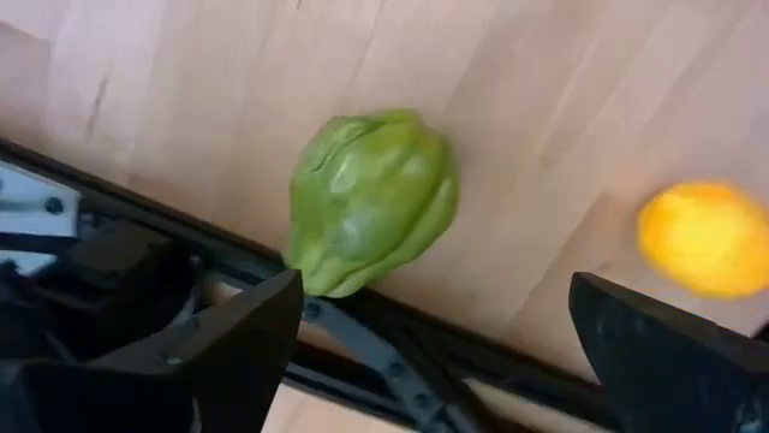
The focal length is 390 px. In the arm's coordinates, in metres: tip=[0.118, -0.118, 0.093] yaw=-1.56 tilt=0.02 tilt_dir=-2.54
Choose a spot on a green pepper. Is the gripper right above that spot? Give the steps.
Green pepper: pixel (374, 199)
Going straight down, the gripper lands at: (411, 220)
Error right in the image ~ -0.016 m
Error up in the image ~ 0.009 m
Image right, in the arm's axes = (cos(yaw), sin(yaw)) = (cos(-1.56), sin(-1.56)) = (0.011, -1.000)
Image up, in the arm's axes = (-sin(yaw), cos(yaw)) = (1.000, 0.011)
Move = error right * image right + error up * image up = -0.016 * (0.011, -1.000) + 0.009 * (1.000, 0.011) = (0.009, 0.016) m
Target = tip + move = (0.118, -0.118) + (0.009, 0.016) = (0.127, -0.102) m
Distance to move = sqrt(0.009**2 + 0.016**2) = 0.018 m
Lined up (within 0.02 m)? 0.018 < 0.02, so yes
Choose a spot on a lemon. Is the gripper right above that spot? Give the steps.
Lemon: pixel (709, 236)
Going straight down, the gripper lands at: (411, 220)
Error right in the image ~ 0.135 m
Error up in the image ~ -0.011 m
Image right, in the arm's axes = (cos(yaw), sin(yaw)) = (cos(-1.56), sin(-1.56)) = (0.011, -1.000)
Image up, in the arm's axes = (-sin(yaw), cos(yaw)) = (1.000, 0.011)
Move = error right * image right + error up * image up = 0.135 * (0.011, -1.000) + (-0.011) * (1.000, 0.011) = (-0.010, -0.135) m
Target = tip + move = (0.118, -0.118) + (-0.010, -0.135) = (0.108, -0.253) m
Distance to move = sqrt((-0.010)**2 + (-0.135)**2) = 0.135 m
Lined up (within 0.02 m)? 0.135 >= 0.02, so no
